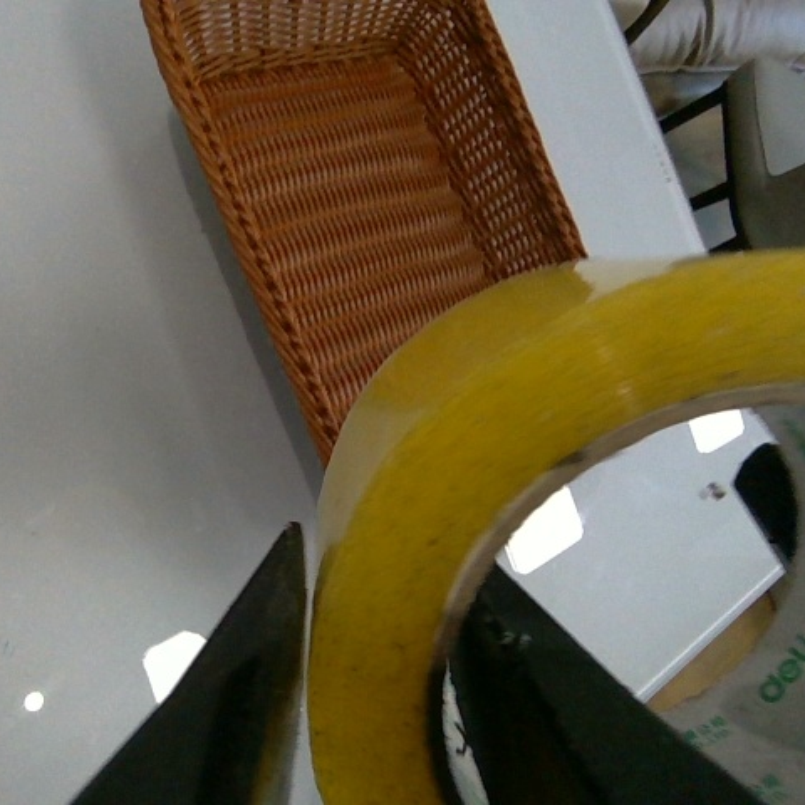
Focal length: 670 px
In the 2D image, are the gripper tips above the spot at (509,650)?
Yes.
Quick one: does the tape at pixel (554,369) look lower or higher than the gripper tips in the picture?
In the picture, the tape at pixel (554,369) appears higher than the gripper tips.
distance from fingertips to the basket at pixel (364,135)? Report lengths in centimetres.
The basket at pixel (364,135) is 38.0 cm away.
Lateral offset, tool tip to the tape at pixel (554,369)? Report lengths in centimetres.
I'd say 1.6 cm right.
